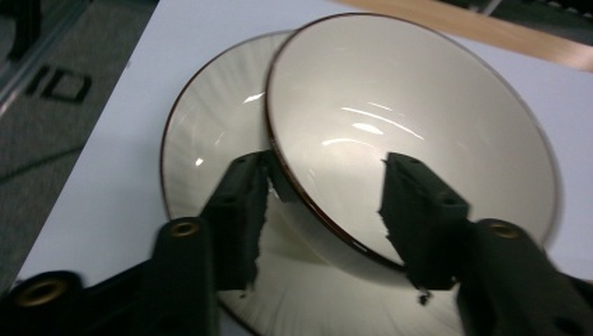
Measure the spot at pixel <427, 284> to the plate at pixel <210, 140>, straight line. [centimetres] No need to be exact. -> 12
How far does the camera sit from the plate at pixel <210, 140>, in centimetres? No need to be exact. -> 15
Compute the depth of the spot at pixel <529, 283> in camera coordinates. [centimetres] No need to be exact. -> 5
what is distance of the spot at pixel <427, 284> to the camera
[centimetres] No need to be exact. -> 8
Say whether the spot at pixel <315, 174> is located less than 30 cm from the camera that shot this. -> yes
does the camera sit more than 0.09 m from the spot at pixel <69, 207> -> yes
